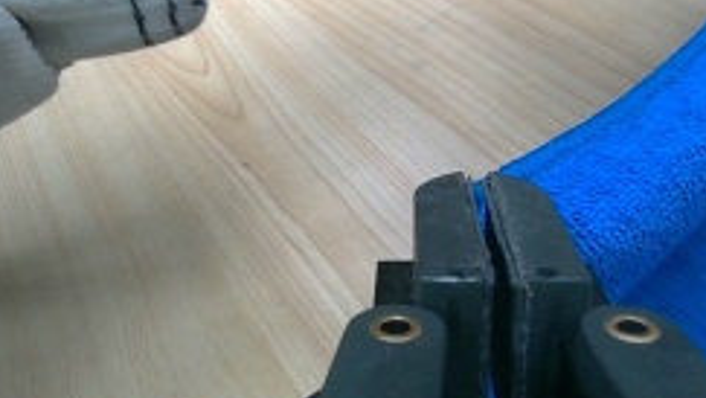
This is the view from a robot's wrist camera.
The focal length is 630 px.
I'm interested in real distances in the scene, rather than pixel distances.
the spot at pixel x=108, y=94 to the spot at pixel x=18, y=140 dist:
4.2 cm
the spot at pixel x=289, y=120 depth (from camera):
25.8 cm
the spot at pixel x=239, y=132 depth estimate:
26.0 cm
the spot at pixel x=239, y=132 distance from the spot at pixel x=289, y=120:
2.0 cm
